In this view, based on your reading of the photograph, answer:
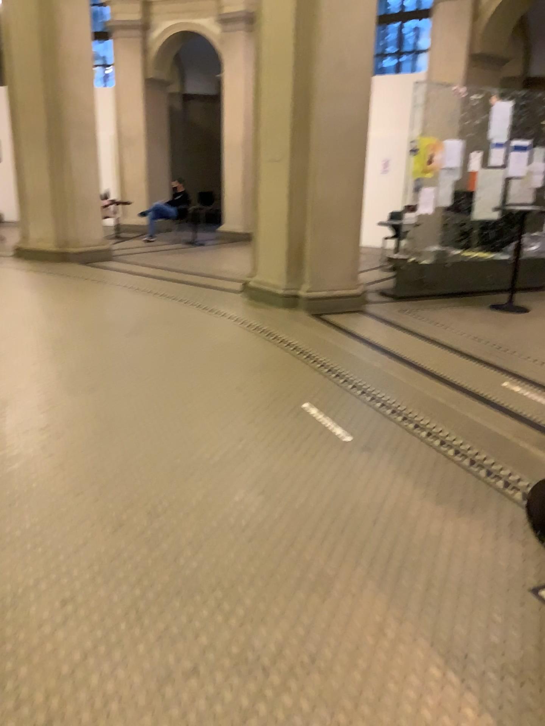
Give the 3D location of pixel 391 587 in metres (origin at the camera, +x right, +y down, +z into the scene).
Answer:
(0.45, 0.86, 2.24)

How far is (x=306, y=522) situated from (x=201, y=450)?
2.79 ft

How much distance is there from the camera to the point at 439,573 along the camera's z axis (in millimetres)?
2320

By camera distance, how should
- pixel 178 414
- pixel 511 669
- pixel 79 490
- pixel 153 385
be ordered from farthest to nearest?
pixel 153 385 → pixel 178 414 → pixel 79 490 → pixel 511 669

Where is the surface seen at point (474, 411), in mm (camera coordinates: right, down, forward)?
(1302, 361, 3883)

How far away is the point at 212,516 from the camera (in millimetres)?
2652

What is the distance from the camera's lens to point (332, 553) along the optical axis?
95.2 inches

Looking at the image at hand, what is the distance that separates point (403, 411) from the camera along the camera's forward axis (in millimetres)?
3846

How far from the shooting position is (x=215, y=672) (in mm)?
1842

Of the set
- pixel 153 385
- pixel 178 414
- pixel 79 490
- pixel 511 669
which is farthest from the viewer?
pixel 153 385

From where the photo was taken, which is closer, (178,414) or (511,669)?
(511,669)

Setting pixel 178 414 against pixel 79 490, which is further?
pixel 178 414

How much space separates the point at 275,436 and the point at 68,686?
6.08 ft

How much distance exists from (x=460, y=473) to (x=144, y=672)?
187 cm

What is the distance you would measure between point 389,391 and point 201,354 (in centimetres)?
151

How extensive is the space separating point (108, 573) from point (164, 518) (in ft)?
1.30

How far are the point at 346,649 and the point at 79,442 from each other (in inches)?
75.9

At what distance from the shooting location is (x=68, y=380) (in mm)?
4180

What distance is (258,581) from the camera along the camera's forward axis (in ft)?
7.37

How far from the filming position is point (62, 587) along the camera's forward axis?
86.3 inches

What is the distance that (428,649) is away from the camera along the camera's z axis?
6.42 ft

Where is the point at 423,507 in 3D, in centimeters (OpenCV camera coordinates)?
(69, 70, 277)

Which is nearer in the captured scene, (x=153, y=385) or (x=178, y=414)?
(x=178, y=414)
